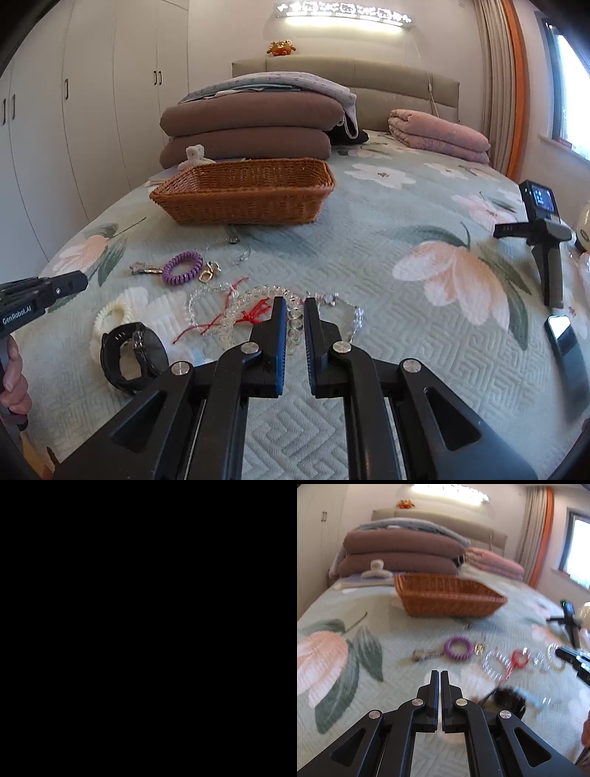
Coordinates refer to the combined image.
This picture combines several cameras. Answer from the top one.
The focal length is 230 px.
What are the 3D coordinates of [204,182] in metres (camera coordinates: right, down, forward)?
(-0.192, -0.135, 0.445)

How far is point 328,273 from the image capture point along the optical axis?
0.249 meters

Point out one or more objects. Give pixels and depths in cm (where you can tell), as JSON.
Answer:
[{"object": "wicker basket", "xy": [243, 192], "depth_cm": 28.1}, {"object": "phone", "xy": [566, 354]}, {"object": "black watch", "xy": [133, 354]}, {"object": "red string bracelet", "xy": [255, 314]}, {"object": "clear bead bracelet", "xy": [291, 329]}, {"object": "silver hair clip", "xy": [143, 268], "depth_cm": 25.2}]

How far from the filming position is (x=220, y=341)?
0.177m

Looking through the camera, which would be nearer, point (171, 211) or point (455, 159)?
point (171, 211)

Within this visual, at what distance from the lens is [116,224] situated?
372 mm

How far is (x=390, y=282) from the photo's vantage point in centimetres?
23.3

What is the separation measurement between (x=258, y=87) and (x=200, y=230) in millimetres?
607

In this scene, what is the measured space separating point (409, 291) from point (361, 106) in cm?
166.3

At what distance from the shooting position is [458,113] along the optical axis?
1339mm

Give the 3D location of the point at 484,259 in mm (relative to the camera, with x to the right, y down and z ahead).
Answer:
(294, 20, 257)

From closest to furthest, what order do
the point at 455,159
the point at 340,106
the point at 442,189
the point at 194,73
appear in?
the point at 442,189 → the point at 340,106 → the point at 455,159 → the point at 194,73

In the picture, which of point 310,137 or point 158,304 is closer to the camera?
point 158,304

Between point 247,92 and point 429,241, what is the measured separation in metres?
0.702

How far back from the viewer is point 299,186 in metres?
0.439

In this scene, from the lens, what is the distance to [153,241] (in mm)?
309

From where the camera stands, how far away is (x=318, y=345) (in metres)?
0.080

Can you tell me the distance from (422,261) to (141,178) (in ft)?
5.519
